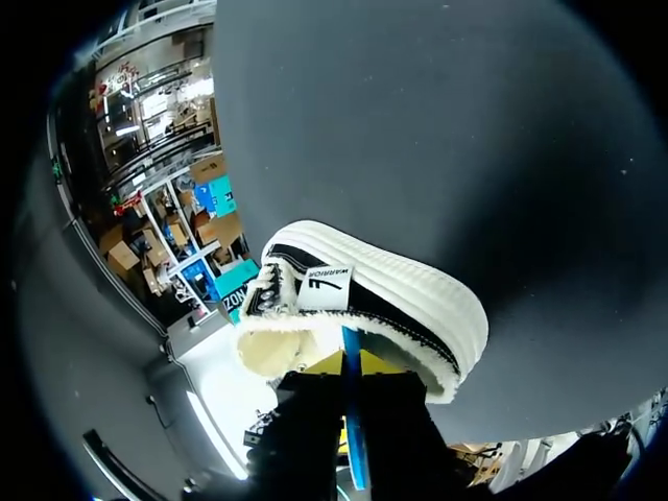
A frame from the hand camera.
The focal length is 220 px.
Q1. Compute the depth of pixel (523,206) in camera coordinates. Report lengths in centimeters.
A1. 6.8 cm.

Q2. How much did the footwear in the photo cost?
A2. I can't tell its price from the photo.

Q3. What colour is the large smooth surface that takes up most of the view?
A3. Dark grey

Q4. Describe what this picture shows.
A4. A wide-angle view from a gripper shows a black and white shoe with a fluffy lining against a grey surface, with shelves and a pile of cardboard boxes in the background.

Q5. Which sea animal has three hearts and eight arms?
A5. An octopus has three hearts and eight arms.

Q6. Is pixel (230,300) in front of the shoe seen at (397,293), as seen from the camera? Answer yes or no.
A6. No.

